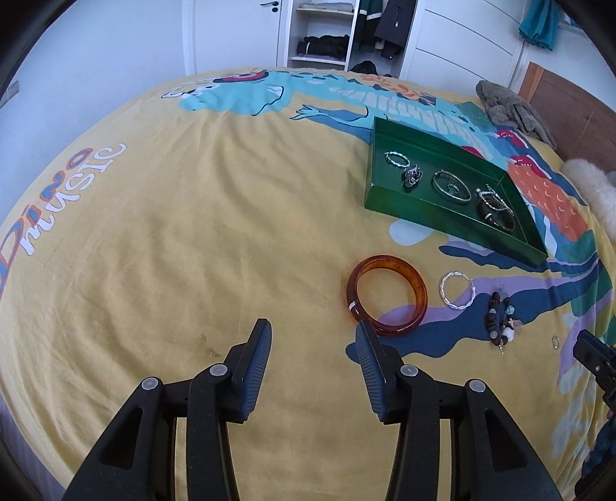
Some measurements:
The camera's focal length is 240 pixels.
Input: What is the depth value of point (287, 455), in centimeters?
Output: Depth: 12.5 cm.
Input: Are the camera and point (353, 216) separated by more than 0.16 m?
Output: yes
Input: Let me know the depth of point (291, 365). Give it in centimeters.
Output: 16.3 cm from the camera.
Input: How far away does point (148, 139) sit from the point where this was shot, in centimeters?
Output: That's 32.1 cm.
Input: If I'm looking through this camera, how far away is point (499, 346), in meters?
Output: About 0.177 m from the camera.
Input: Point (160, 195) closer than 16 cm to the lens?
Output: no
